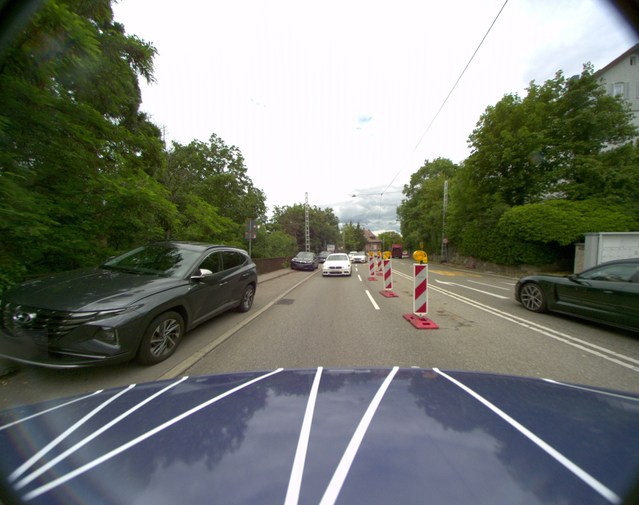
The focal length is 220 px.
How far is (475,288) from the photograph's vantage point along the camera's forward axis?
9909mm

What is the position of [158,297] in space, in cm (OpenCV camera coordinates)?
(-222, 58, 307)

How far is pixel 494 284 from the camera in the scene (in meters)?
11.5

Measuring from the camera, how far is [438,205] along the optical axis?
27.3m

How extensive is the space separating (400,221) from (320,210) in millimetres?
23254

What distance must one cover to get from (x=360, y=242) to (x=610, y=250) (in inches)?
2169

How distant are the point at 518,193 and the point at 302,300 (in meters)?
18.0

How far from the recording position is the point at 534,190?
14.4 metres

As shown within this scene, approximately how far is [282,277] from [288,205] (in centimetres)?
3033

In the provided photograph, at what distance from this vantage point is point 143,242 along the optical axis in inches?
194

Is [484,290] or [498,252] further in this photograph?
[498,252]

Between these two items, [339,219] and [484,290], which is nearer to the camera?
[484,290]

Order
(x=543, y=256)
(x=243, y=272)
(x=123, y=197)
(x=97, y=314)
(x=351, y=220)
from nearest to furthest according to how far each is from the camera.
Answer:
(x=97, y=314), (x=123, y=197), (x=243, y=272), (x=543, y=256), (x=351, y=220)

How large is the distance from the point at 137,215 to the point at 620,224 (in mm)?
19417

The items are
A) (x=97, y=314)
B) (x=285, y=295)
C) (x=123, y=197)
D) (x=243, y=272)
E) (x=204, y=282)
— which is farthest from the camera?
(x=285, y=295)

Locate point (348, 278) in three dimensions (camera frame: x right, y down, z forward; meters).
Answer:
(1.76, 1.43, 14.04)

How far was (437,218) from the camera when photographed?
26.1 meters

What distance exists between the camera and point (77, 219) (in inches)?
158

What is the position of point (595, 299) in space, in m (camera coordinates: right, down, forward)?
(5.15, 0.84, 4.21)

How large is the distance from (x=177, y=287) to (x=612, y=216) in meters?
18.9

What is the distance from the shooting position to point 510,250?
14.2 metres

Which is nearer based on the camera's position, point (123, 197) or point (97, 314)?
point (97, 314)

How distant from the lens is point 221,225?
37.4ft
